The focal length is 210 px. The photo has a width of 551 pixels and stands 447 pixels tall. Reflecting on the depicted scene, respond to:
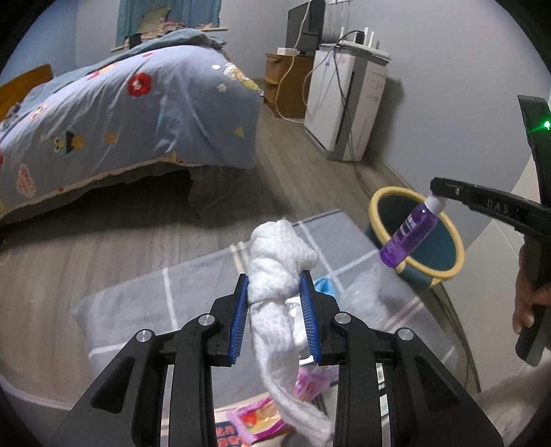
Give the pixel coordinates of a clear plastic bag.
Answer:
(372,289)

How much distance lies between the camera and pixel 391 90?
0.787 m

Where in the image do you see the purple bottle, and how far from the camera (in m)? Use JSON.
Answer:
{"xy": [408, 237], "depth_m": 0.210}

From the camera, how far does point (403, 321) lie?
10.61 inches

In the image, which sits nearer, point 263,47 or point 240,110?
point 240,110

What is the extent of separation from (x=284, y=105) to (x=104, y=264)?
4.820 ft

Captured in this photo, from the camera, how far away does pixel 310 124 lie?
3.776 feet

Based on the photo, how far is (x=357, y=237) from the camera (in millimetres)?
378

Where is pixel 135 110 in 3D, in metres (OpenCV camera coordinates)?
(-0.393, -0.325, 0.427)

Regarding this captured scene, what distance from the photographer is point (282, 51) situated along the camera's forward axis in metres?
1.093

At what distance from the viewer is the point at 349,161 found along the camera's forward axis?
1074 mm

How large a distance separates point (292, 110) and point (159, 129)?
47.08 inches

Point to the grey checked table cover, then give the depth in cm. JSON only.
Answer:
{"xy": [138, 309], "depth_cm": 24.6}

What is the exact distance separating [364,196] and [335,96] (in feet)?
1.619

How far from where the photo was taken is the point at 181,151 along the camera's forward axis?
0.508 metres

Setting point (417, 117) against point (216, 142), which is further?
point (417, 117)

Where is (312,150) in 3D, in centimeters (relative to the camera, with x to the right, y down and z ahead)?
(20.2, -42.1, 110.2)

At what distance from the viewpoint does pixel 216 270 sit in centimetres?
31.0

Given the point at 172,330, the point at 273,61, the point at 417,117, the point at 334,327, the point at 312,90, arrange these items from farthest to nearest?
the point at 273,61 → the point at 312,90 → the point at 417,117 → the point at 172,330 → the point at 334,327

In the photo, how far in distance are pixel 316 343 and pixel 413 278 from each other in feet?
1.077

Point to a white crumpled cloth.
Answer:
(276, 261)
